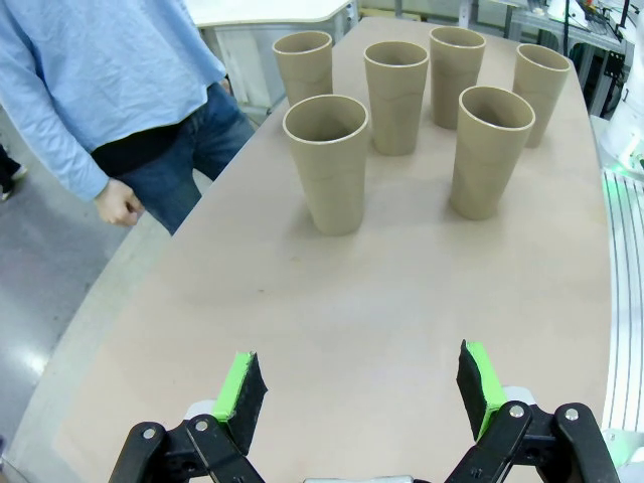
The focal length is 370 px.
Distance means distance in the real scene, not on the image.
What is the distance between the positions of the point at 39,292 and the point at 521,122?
237.2 centimetres

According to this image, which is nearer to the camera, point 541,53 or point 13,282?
point 541,53

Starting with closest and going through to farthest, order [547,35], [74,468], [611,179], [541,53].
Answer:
[74,468]
[541,53]
[611,179]
[547,35]

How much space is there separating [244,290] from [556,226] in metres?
0.43

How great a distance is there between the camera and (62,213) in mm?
2070

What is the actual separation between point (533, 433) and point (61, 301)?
2.18 meters

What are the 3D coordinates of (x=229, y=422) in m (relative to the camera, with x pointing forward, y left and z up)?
(0.099, 0.028, -0.053)

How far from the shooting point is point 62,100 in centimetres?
49.2

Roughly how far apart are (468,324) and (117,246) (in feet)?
6.38

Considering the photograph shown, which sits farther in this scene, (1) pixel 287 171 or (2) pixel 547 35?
(2) pixel 547 35

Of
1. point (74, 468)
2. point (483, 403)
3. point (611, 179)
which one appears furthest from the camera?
point (611, 179)

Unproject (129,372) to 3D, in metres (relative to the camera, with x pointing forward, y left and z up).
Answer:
(0.384, 0.236, -0.153)

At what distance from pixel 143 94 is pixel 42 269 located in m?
1.92

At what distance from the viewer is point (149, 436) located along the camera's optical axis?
0.286ft

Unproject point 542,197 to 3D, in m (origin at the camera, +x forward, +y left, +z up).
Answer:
(0.465, -0.323, 0.073)

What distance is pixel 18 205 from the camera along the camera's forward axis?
2242 millimetres

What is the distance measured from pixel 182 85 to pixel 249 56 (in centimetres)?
162.8

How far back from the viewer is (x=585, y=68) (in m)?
1.61

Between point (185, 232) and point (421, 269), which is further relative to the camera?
point (185, 232)

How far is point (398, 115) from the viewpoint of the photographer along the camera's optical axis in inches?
18.71

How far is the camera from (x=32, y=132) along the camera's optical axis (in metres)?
0.46

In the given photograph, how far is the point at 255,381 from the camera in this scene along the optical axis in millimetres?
131

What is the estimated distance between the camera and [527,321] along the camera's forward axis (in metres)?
0.37
